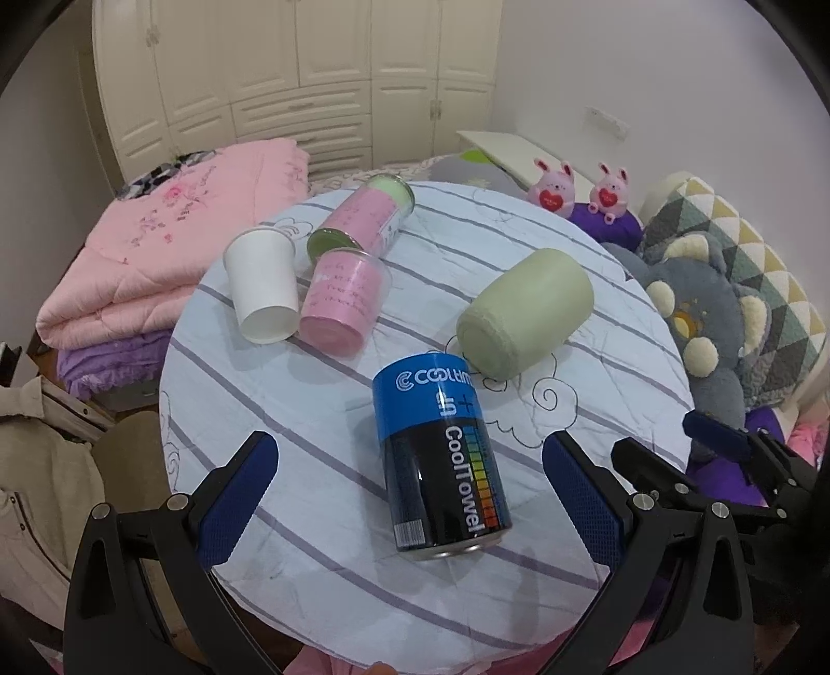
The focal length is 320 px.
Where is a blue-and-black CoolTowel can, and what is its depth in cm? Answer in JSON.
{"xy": [441, 457], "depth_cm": 15.0}
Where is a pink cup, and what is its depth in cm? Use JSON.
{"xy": [345, 301], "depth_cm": 22.7}
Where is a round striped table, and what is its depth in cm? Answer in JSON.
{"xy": [312, 545], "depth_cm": 16.4}
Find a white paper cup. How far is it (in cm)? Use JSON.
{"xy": [262, 291], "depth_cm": 22.9}
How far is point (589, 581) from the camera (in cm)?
14.5
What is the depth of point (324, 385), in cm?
24.0
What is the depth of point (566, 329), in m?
0.23
